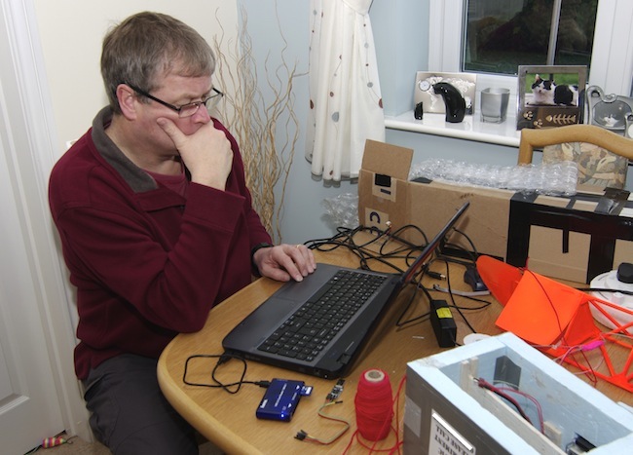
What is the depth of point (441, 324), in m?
1.12
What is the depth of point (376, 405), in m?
0.86
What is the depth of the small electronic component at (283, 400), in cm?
94.9
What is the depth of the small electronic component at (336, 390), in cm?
97.6
